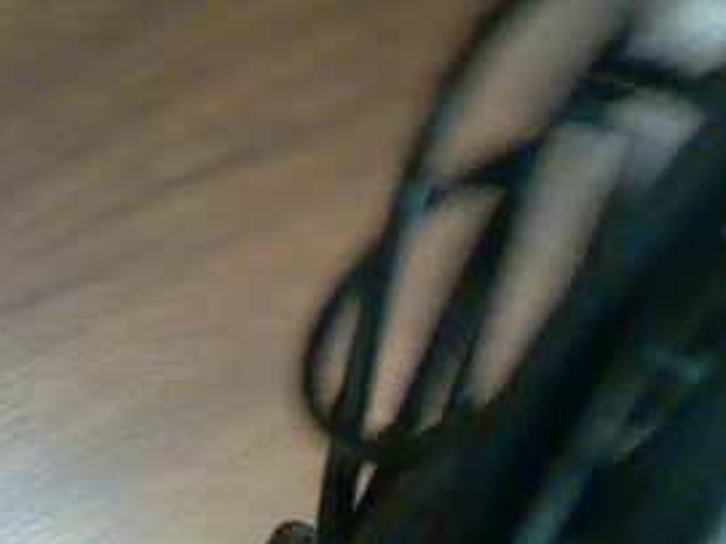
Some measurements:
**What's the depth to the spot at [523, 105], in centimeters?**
21.5 centimeters.

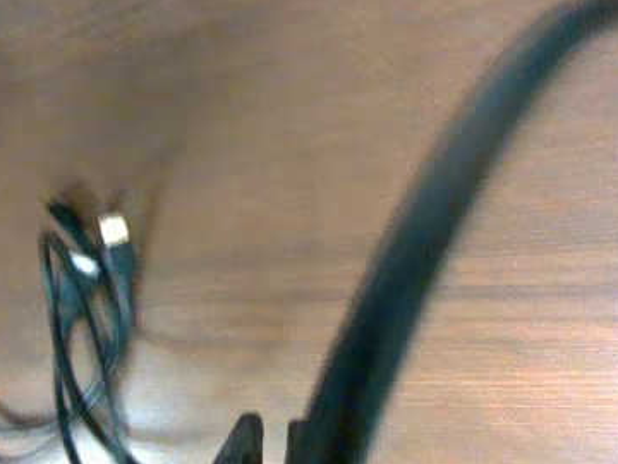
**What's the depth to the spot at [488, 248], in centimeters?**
23.7 centimeters.

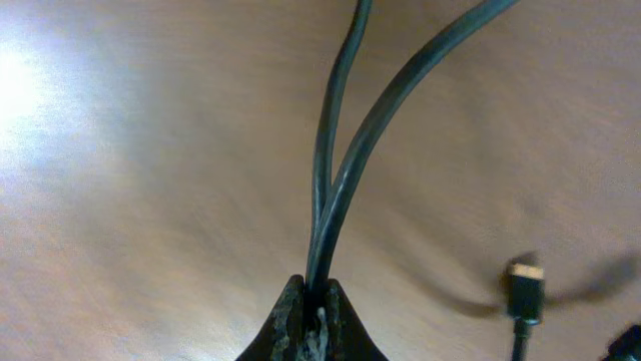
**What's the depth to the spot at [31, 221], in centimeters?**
17.5 centimeters.

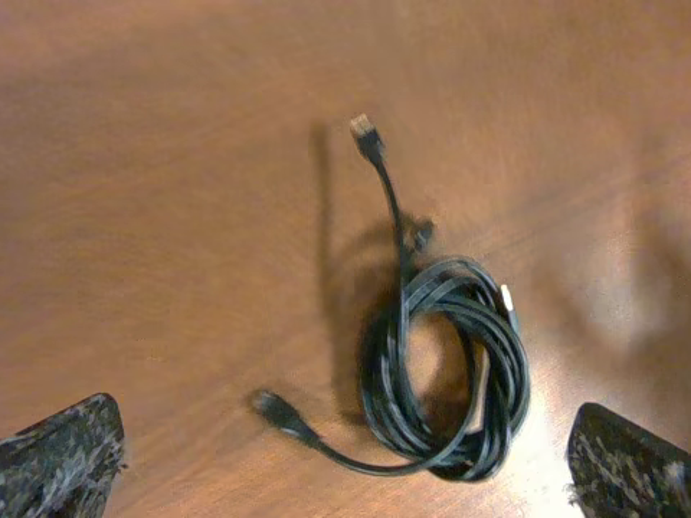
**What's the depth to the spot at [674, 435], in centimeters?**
33.0 centimeters.

